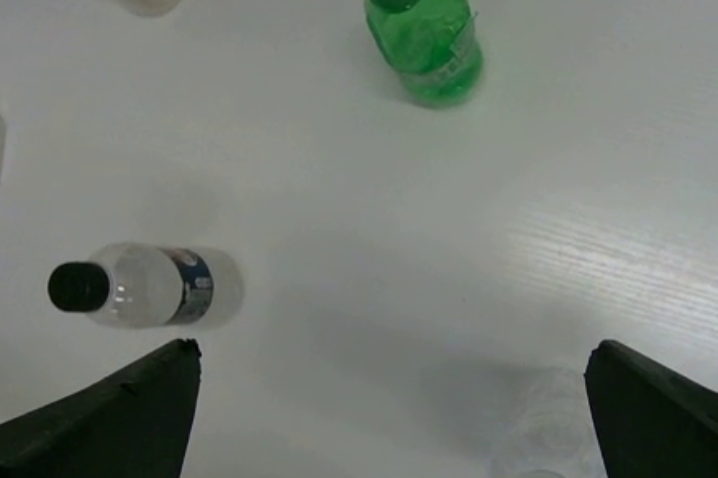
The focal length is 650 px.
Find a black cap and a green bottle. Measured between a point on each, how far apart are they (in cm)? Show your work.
Black cap: at (81, 285), depth ≈ 37.0 cm
Green bottle: at (418, 13), depth ≈ 35.5 cm
Offset across the image ≈ 24.6 cm
Depth offset = 37.0 - 35.5 = 1.5 cm
Total distance = sqrt(offset across the image^2 + depth offset^2) = sqrt(24.6^2 + 1.5^2) = 24.6 cm
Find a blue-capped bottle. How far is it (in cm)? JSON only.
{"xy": [546, 465], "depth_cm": 27.1}
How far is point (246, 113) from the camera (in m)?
0.516
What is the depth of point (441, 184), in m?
0.473
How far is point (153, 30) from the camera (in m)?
0.541
